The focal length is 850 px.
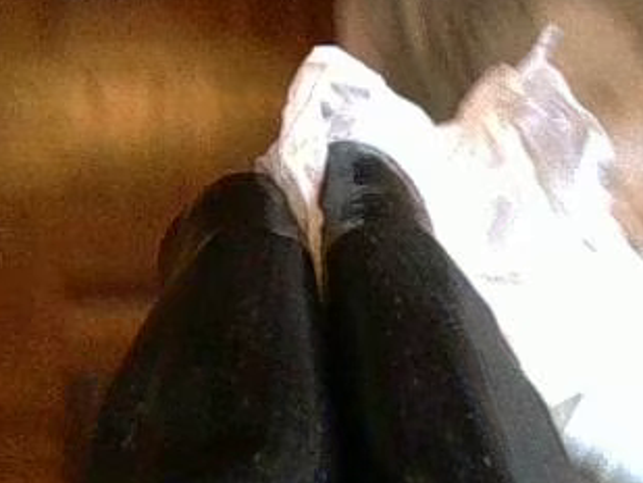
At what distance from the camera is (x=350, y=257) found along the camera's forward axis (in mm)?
73

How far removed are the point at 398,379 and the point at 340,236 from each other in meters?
0.02

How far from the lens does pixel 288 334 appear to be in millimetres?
62

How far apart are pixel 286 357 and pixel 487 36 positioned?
0.27m

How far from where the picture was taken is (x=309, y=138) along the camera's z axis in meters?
0.10

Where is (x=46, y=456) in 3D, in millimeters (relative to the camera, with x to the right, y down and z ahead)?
(-212, 165, 658)

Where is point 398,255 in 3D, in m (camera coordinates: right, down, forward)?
(0.006, 0.001, 0.071)

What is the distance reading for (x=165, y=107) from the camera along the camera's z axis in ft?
2.25

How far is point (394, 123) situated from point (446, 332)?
5.4 centimetres

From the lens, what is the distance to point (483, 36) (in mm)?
307

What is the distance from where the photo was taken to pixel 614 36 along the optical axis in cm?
27.3

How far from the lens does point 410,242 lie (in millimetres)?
74

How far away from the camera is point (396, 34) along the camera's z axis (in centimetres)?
41.4

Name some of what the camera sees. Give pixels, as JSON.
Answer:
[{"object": "crumpled white tissue", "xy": [639, 350]}]
